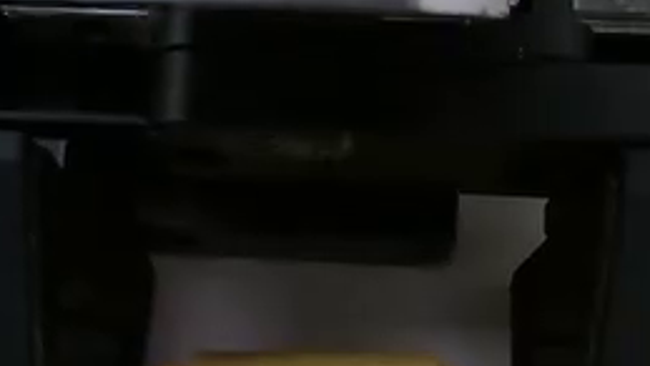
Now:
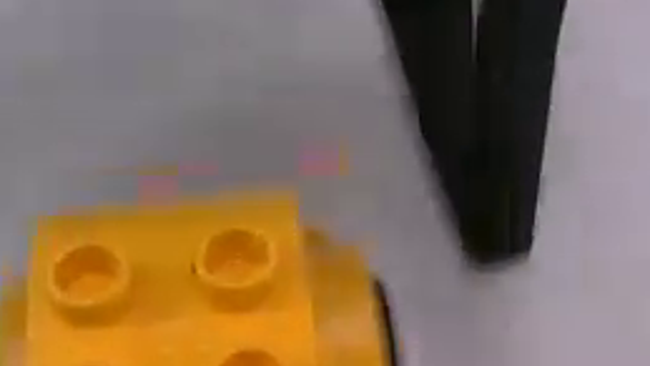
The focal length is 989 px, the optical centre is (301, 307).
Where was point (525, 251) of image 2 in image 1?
moved
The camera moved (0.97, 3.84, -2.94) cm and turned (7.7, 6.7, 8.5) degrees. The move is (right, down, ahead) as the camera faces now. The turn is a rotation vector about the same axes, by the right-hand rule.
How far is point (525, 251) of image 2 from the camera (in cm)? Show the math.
Match in image 1: it moved, so can't triangulate
Depth ≈ 13.9 cm
